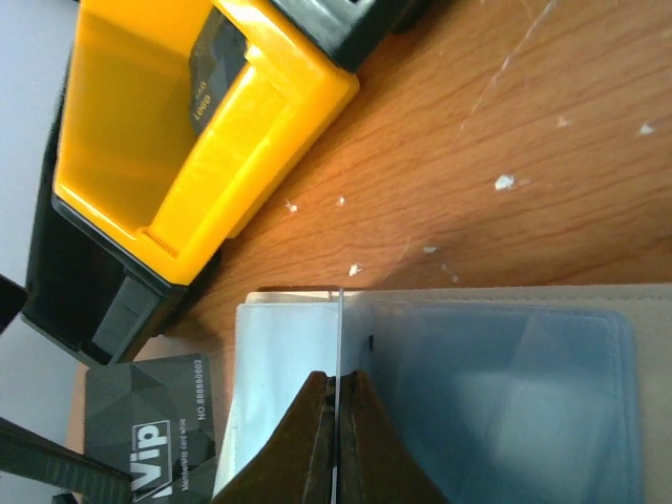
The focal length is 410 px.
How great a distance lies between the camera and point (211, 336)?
0.219 metres

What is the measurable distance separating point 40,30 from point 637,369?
79.8cm

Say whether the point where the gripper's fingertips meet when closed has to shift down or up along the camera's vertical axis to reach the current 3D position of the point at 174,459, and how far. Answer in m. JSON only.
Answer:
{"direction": "down", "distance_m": 0.058}

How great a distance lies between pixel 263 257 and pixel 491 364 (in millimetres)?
120

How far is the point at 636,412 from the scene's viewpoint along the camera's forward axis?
0.242ft

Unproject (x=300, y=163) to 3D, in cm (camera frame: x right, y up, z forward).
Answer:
(-1.5, 3.7, 17.7)

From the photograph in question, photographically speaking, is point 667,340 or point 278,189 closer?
point 667,340

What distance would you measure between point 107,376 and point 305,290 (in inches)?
3.99

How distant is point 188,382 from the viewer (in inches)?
7.40

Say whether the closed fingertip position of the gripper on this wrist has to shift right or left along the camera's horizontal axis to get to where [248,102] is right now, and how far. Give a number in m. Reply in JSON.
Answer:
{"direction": "left", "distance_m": 0.029}

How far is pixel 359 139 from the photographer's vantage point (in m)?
0.149

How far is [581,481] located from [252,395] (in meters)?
0.120

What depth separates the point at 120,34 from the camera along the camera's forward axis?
0.238 m

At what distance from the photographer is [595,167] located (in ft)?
0.286

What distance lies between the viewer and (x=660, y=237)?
0.251ft

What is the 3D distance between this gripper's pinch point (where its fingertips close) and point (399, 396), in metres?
0.026

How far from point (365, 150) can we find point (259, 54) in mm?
49

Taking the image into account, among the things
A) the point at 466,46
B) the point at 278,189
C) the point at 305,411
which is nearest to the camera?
the point at 305,411

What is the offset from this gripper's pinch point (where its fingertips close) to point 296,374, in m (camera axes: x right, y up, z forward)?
(-0.015, -0.012, 0.051)

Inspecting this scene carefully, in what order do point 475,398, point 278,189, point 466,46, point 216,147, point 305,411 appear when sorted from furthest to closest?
1. point 278,189
2. point 216,147
3. point 466,46
4. point 475,398
5. point 305,411

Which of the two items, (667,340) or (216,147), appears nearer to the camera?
(667,340)

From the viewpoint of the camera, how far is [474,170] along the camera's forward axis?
0.110m

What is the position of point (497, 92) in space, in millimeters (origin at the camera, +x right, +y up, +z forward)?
(43, 42, 108)

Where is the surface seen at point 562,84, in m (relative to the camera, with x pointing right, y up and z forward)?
(0.053, 0.039, 0.095)

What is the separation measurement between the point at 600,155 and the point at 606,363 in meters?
0.043

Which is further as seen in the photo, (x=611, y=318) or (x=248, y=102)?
(x=248, y=102)

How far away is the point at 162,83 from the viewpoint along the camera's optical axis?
0.239m
